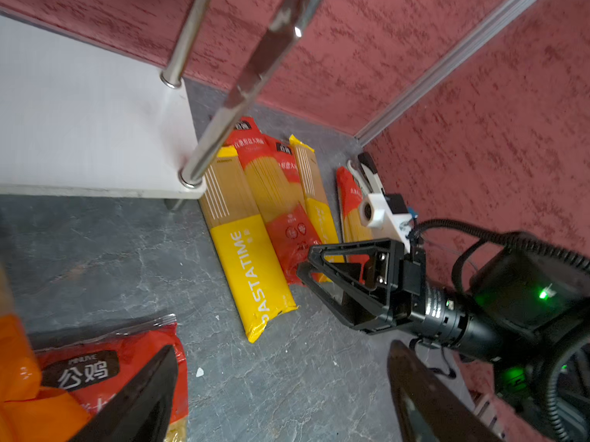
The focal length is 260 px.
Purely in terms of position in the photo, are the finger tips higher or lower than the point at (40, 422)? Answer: Higher.
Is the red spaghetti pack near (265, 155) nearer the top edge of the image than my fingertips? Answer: Yes.
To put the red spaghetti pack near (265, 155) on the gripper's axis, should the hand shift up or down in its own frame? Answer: Down.
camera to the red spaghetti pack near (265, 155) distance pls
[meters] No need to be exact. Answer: 0.48 meters.
